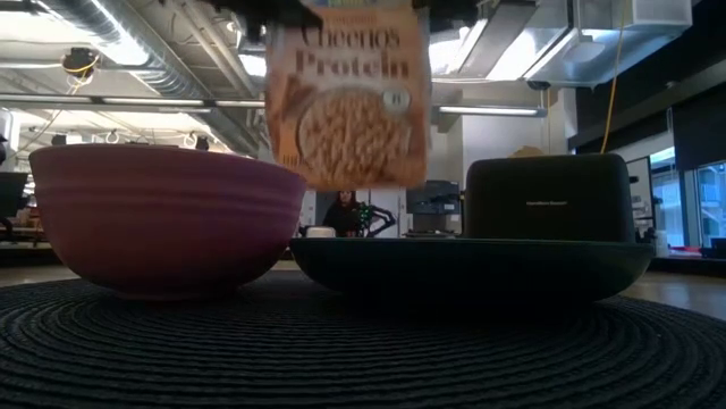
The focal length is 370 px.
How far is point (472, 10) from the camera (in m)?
0.57
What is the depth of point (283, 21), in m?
0.51
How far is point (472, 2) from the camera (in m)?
0.57
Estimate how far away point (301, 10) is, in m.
0.52
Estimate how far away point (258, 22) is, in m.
0.53
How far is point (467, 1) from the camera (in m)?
0.58
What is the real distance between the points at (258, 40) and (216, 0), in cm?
10.0
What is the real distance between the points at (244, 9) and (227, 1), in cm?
2.2
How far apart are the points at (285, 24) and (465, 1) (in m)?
0.28
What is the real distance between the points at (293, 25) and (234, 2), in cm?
8.5
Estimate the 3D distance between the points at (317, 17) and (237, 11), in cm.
11.0
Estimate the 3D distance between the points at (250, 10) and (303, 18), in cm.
7.4
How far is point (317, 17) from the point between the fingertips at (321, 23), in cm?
1.2
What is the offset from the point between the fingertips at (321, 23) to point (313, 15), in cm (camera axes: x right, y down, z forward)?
-1.0, -0.5, -1.4
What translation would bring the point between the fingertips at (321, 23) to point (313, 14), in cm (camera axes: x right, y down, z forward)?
-1.0, -0.6, -1.4
